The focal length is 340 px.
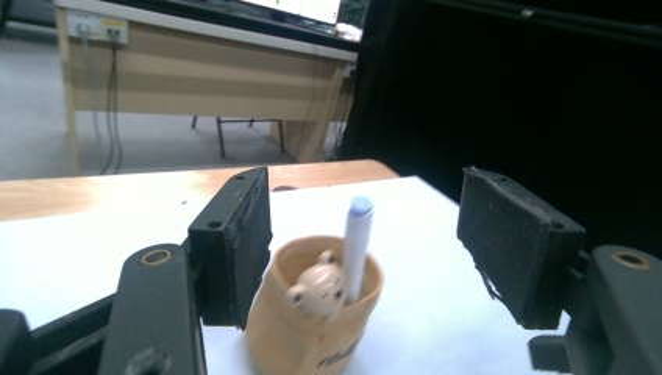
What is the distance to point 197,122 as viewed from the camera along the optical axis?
2258mm

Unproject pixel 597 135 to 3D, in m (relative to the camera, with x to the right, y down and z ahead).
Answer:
(0.718, -0.141, 0.906)

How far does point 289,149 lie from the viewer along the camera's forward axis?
2.135m

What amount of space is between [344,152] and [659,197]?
107.9cm

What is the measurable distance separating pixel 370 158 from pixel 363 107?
23.1 cm

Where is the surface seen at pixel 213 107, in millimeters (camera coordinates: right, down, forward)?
(-525, -360, 1510)

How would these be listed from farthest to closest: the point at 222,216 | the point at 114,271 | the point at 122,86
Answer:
the point at 122,86, the point at 114,271, the point at 222,216

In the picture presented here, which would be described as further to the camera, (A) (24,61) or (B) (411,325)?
(A) (24,61)

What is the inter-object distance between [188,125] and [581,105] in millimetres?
2057

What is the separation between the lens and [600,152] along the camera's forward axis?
907 millimetres

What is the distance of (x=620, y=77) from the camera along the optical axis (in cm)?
85.8

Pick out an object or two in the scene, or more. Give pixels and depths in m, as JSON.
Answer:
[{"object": "cup", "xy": [316, 328], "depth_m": 0.195}, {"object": "white pen", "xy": [358, 247], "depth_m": 0.176}]

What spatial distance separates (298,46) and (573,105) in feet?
3.451

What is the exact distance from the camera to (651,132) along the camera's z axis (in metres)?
0.826

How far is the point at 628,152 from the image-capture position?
34.01 inches

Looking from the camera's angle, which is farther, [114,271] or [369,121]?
[369,121]

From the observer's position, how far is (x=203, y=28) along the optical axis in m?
1.281

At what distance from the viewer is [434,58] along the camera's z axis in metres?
1.231
